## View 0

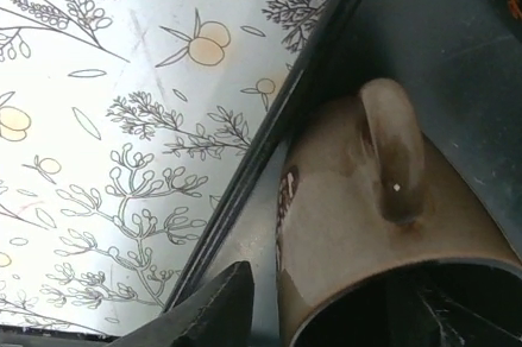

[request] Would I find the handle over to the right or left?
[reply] Right
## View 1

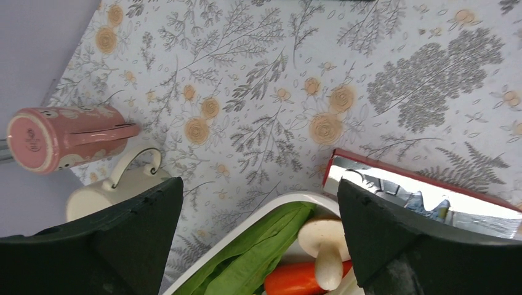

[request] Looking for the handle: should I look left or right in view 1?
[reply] Left
